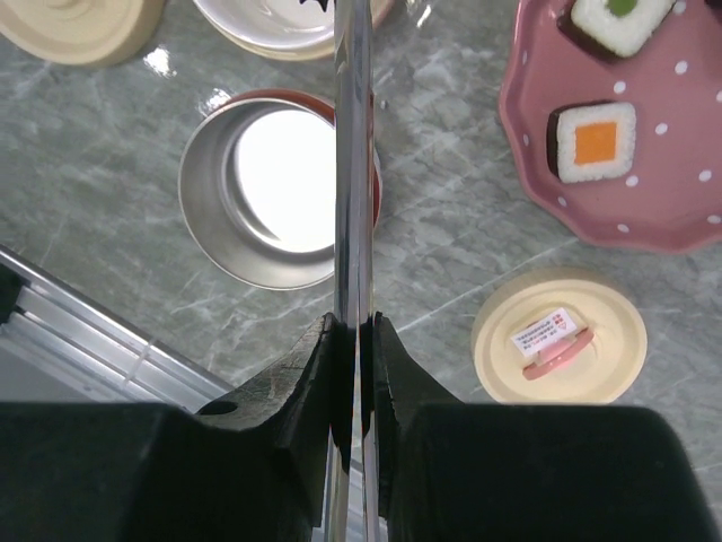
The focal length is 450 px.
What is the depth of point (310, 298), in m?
0.333
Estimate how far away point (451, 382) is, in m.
0.349
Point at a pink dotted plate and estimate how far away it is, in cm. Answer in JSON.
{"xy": [666, 206], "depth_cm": 27.1}
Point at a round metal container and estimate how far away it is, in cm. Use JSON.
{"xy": [256, 180], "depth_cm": 29.5}
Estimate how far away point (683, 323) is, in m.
0.310
